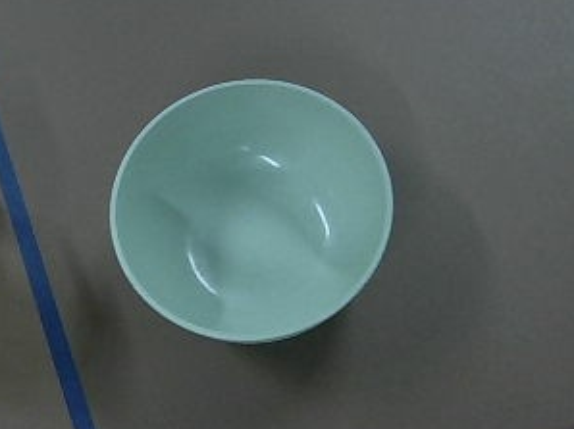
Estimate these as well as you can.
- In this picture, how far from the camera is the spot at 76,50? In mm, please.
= 531
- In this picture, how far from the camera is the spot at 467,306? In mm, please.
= 460
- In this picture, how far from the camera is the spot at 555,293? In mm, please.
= 462
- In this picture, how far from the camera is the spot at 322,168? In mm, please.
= 462
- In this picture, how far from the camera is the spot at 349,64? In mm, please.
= 520
